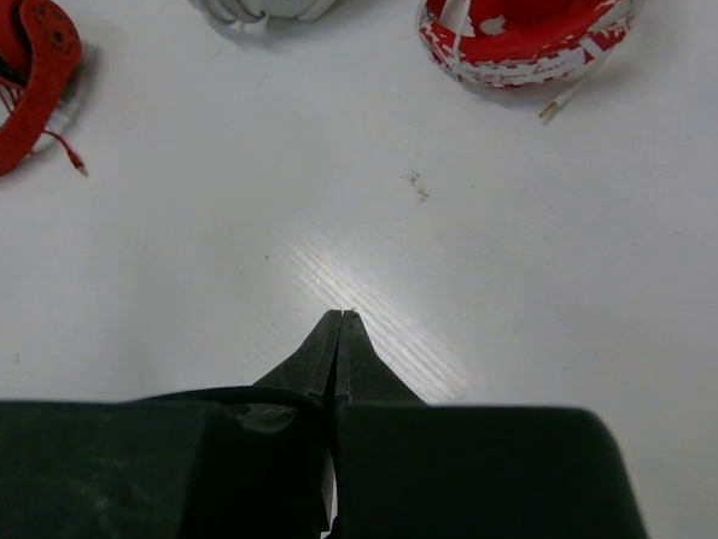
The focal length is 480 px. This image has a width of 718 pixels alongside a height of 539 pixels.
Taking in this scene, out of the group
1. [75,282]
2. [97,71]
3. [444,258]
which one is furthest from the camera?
[97,71]

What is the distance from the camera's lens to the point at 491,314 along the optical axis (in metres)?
0.273

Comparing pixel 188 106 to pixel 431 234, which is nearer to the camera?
pixel 431 234

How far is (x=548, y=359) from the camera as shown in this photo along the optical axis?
0.840 ft

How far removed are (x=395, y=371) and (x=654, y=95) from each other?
0.761 feet

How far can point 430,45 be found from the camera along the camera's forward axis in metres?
0.325

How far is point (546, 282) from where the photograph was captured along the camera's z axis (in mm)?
270

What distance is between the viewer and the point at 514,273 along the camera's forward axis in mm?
277

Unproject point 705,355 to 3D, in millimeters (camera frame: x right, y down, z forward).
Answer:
(174, 43, 235)

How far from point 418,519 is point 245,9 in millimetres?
420

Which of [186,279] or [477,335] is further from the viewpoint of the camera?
[186,279]

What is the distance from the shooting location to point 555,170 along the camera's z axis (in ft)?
0.951

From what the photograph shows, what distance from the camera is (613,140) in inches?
11.21

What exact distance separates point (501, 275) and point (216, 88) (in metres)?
0.289

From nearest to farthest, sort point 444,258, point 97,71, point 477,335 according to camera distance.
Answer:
1. point 477,335
2. point 444,258
3. point 97,71

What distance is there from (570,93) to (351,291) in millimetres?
189

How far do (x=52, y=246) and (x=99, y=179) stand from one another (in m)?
0.069

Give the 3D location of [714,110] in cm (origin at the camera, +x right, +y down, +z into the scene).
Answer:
(20.9, -9.3, 27.2)

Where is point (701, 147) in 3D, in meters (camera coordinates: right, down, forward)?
(0.197, -0.070, 0.268)

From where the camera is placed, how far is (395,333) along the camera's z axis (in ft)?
0.939

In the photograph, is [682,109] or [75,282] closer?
[682,109]

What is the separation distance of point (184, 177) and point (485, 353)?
0.884ft

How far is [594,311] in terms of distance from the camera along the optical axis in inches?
10.10
